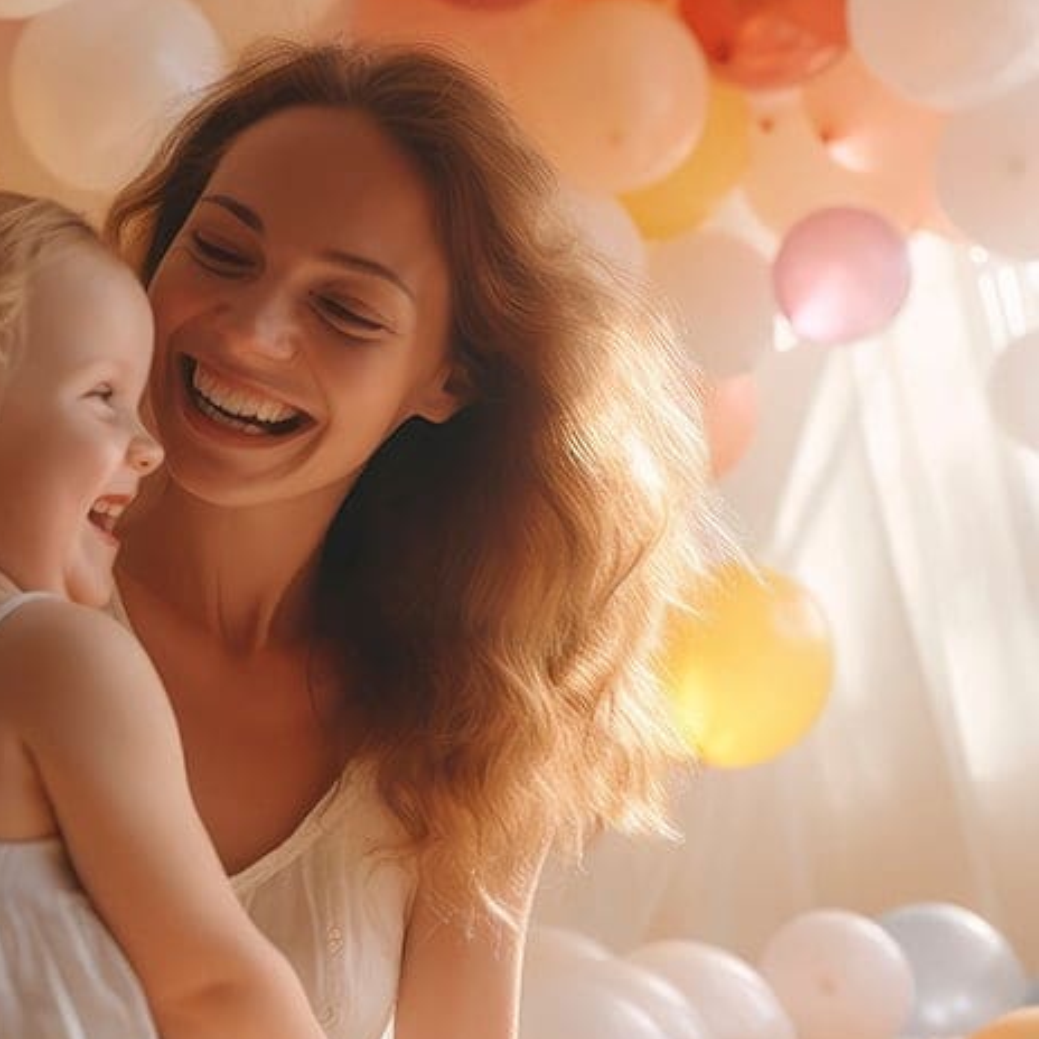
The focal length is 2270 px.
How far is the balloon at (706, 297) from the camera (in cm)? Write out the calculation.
Opposite edges: (713, 231), (713, 380)
Actual span ~ 17.2 cm
Span in pixels = 380 - 231 = 149 px
Distance from the camera = focal length * actual span / span in pixels = 2270 * 17.2 / 149 = 262.0 cm
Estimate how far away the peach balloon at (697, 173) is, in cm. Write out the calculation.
Opposite edges: (748, 103), (642, 238)
Actual span ~ 20.2 cm
Span in pixels = sqrt((748 - 642)**2 + (238 - 103)**2) = 172 px
Distance from the camera = focal length * actual span / span in pixels = 2270 * 20.2 / 172 = 266.6 cm
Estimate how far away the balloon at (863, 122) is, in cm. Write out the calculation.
Opposite edges: (809, 83), (924, 169)
Actual span ~ 16.9 cm
Span in pixels = sqrt((924 - 809)**2 + (169 - 83)**2) = 144 px
Distance from the camera = focal length * actual span / span in pixels = 2270 * 16.9 / 144 = 266.4 cm
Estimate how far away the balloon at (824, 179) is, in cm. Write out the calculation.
Opposite edges: (745, 173), (930, 170)
Actual span ~ 22.4 cm
Span in pixels = sqrt((930 - 745)**2 + (173 - 170)**2) = 185 px
Distance from the camera = focal length * actual span / span in pixels = 2270 * 22.4 / 185 = 274.9 cm
